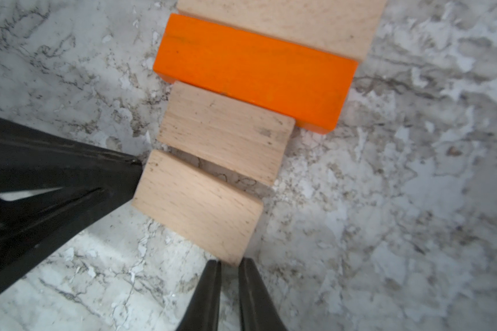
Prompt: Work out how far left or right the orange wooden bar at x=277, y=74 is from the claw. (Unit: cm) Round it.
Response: 2 right

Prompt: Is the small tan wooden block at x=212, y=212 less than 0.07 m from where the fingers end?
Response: yes

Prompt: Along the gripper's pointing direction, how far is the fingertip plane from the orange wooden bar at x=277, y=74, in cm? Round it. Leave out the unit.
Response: 3

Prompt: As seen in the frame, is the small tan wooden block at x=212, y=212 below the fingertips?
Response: no

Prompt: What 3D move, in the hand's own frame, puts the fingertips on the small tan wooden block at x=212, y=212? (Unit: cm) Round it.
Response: 1 left, 3 up and 1 forward

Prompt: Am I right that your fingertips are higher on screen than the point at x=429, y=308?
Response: yes

